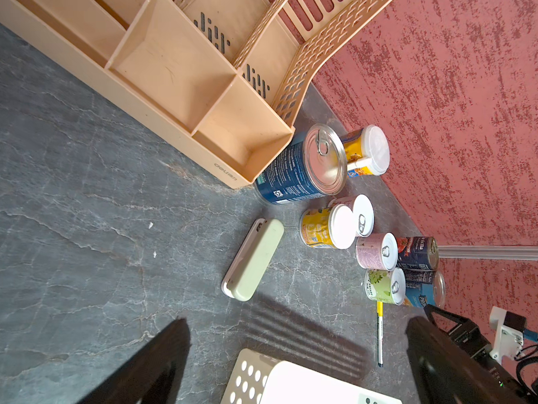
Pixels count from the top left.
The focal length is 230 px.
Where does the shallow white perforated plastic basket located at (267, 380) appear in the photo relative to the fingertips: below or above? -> below
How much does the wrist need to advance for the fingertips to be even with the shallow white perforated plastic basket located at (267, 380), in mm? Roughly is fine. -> 61 mm
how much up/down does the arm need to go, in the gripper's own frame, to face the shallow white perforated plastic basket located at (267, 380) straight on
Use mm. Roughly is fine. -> down: 161 mm
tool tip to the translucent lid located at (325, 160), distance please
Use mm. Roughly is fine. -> 223 mm
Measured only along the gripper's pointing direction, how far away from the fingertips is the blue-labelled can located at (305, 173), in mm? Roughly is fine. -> 185 mm
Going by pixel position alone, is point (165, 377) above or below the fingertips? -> below
